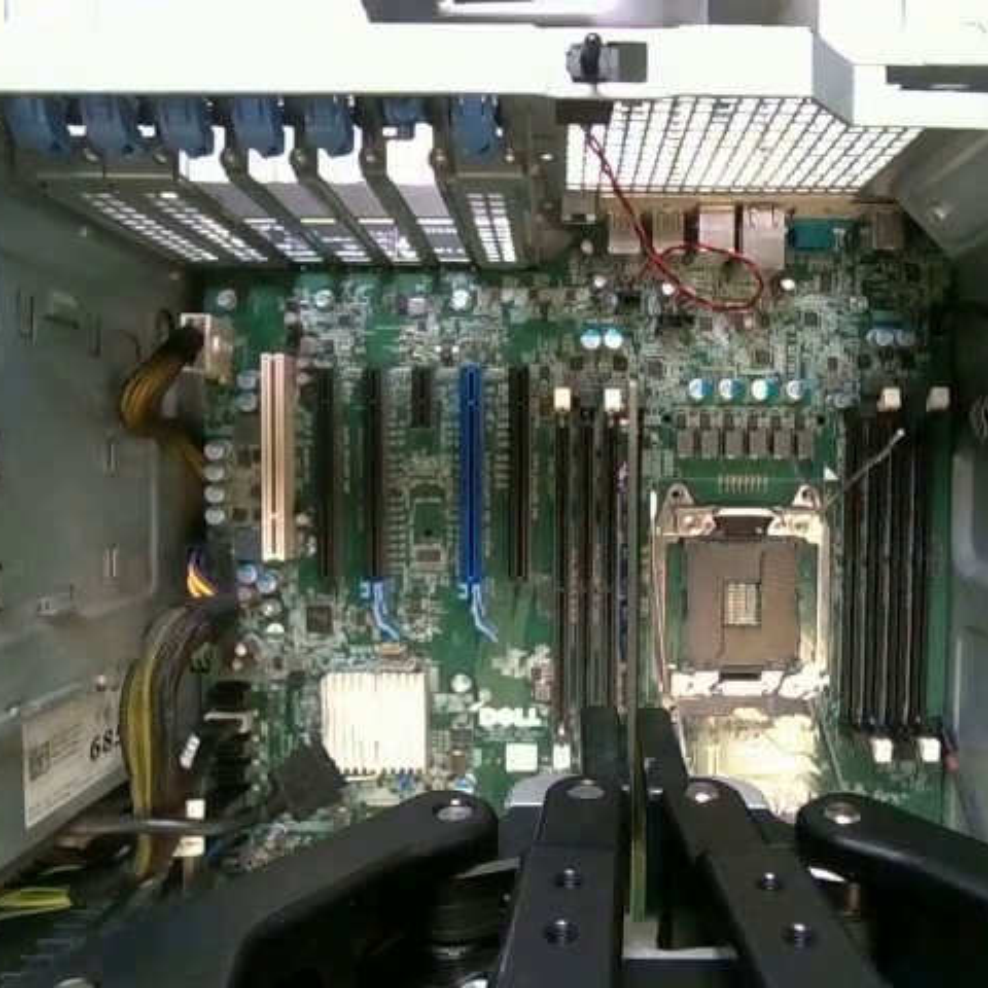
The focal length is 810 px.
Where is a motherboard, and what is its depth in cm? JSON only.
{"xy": [511, 503], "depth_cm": 34.3}
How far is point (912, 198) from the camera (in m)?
0.288
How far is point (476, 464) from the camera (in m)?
0.340
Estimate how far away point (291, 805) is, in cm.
29.4
